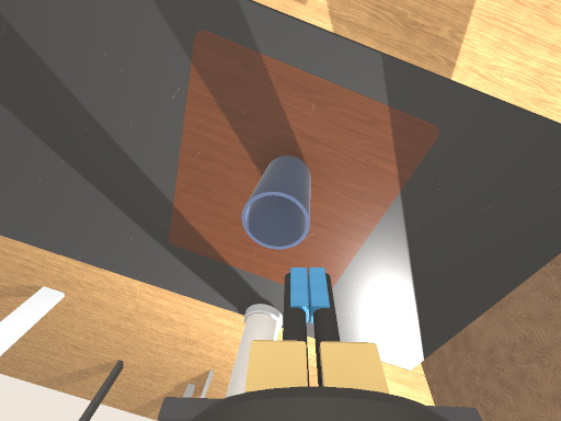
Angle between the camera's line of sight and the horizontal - 58°
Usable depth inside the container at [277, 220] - 0.123 m
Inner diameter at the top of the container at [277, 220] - 0.072 m
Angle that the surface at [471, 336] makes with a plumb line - 0°
